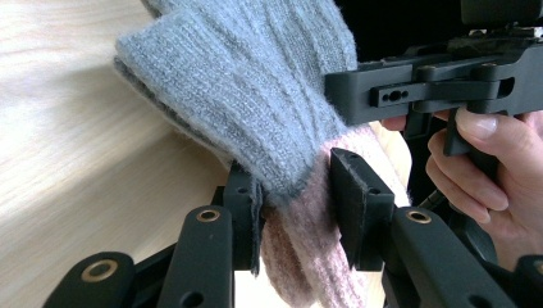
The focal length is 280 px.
Distance between the surface at (332,53) and the surface at (500,89) please
Use mm. Answer in JSON.
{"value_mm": 76}

Which one is less deep in the scene, the surface at (510,16) or the surface at (461,91)? Answer in JSON.
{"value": "surface at (461,91)"}

Could you estimate how far the surface at (287,291) is from the camera (mm)? Answer in JSON.
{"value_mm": 92}

Checking: how far is the surface at (332,53) from my camera right now (mm)? Answer in JSON.
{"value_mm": 132}

